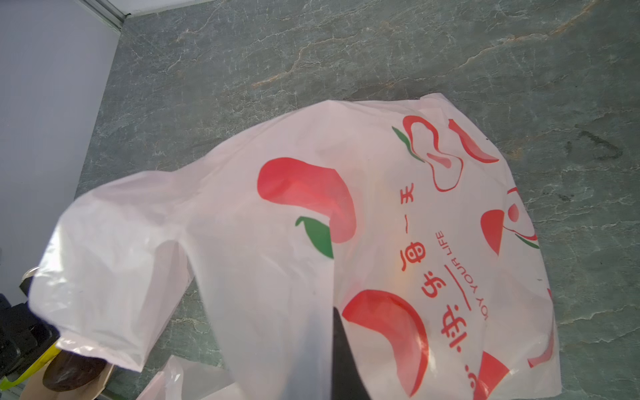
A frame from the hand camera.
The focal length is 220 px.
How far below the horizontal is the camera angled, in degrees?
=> approximately 71 deg
